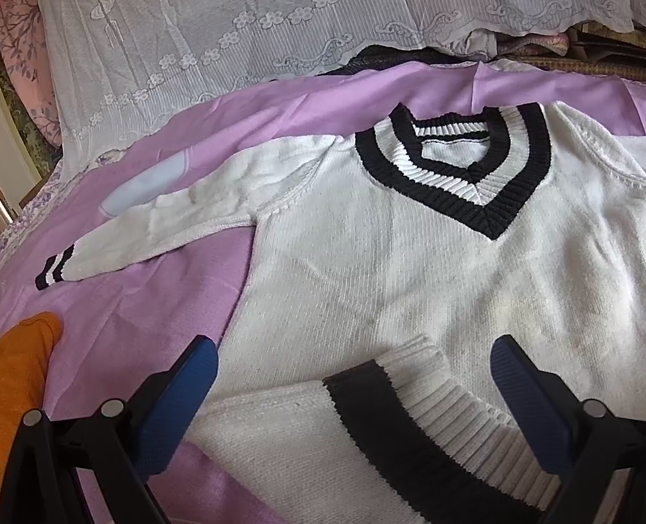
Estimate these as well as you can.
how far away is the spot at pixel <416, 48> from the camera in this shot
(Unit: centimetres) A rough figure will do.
53 centimetres
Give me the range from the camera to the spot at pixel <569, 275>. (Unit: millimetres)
158 millimetres
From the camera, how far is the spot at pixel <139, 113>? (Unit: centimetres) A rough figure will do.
68 centimetres
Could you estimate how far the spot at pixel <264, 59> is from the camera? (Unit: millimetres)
609 millimetres
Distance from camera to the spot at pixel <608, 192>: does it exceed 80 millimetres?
Yes
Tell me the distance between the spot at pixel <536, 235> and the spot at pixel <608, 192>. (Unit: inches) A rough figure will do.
4 inches
